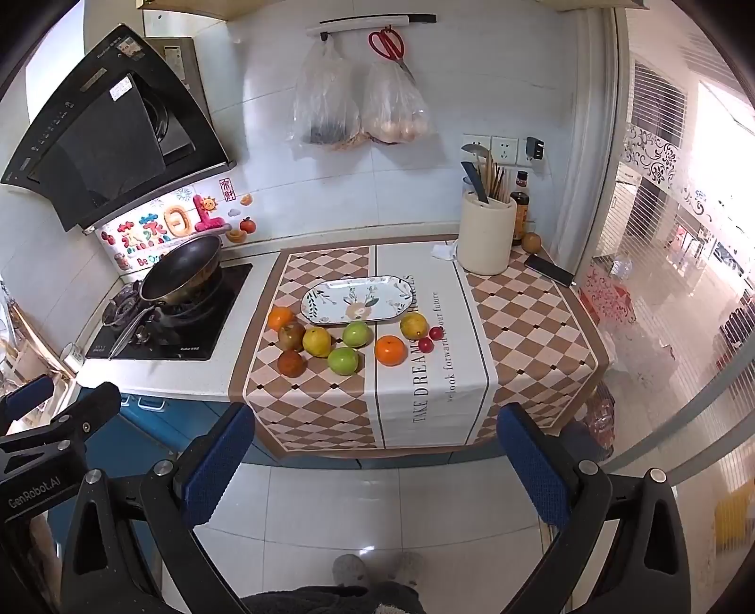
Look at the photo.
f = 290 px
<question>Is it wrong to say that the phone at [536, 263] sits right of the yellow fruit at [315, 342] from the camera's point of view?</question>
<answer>no</answer>
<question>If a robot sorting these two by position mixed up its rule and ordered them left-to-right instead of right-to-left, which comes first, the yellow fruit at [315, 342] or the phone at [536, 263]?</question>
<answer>the yellow fruit</answer>
